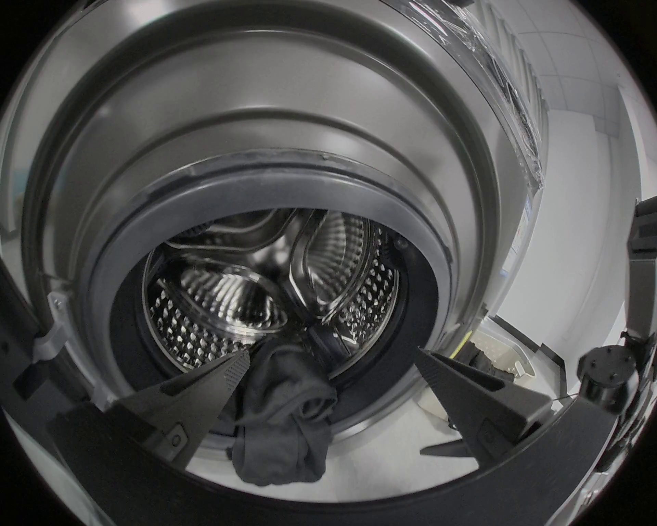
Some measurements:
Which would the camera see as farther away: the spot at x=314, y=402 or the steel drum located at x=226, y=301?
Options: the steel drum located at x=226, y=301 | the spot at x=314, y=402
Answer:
the steel drum located at x=226, y=301
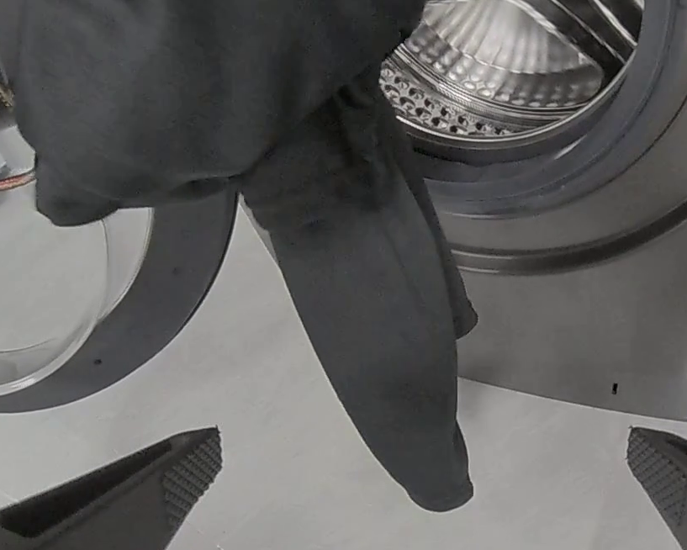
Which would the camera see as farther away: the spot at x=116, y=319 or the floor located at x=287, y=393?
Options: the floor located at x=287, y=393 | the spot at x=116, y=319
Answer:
the floor located at x=287, y=393
